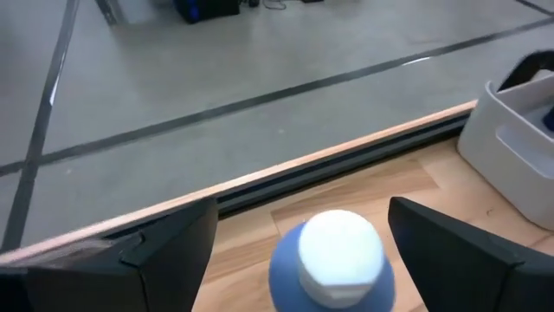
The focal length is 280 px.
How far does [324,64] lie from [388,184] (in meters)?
1.723

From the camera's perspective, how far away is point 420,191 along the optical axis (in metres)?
0.285

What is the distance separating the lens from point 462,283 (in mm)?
71

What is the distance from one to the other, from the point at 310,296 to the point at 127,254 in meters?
0.063

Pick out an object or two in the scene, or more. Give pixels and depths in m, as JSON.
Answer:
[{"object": "blue bottle", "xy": [331, 265], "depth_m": 0.084}]

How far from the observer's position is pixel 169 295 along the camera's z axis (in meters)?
0.071

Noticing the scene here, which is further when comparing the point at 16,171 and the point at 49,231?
the point at 16,171

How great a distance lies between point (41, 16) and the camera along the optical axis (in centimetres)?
241.2

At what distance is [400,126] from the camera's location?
0.323 metres

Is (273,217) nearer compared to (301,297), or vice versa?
(301,297)

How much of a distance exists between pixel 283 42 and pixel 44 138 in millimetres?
1604

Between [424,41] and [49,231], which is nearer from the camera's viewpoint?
[49,231]

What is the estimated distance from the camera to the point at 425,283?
0.281 feet

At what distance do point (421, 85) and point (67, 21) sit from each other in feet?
9.330

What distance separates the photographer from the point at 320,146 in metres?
1.422

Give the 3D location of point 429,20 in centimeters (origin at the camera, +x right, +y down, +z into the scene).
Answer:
(118.8, -109.3, 219.5)

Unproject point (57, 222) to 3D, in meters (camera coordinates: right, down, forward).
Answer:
(-0.962, 0.275, 1.201)

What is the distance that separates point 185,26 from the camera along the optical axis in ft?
7.384
